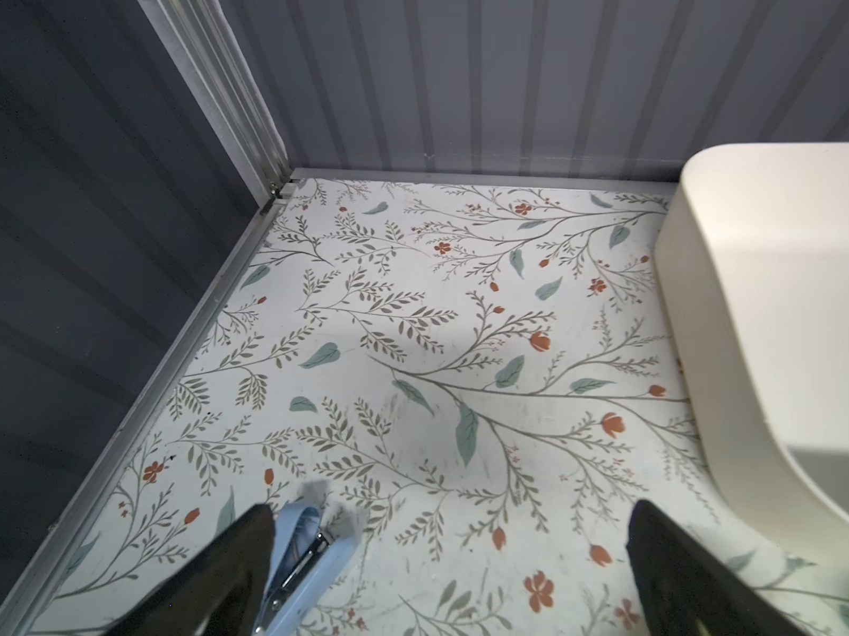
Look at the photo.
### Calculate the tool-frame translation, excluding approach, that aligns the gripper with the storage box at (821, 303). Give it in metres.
right by 0.283 m / down by 0.025 m

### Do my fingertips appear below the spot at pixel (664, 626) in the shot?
no

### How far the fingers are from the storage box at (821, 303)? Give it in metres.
about 0.338 m

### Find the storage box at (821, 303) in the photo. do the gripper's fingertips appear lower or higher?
lower

